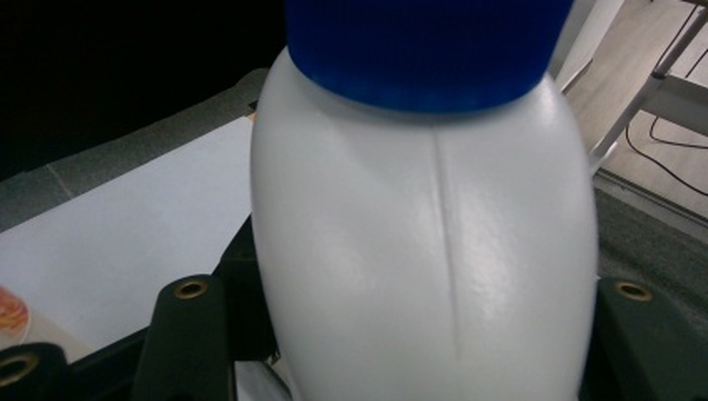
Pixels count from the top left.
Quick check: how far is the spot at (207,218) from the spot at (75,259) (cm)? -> About 13 centimetres apart.
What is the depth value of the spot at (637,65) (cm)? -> About 203 centimetres.
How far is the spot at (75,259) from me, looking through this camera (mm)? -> Roughly 369 millimetres.
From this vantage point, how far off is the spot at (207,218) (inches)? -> I'd estimate 16 inches.
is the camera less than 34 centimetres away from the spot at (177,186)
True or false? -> False.
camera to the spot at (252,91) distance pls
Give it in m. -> Close to 1.71 metres.
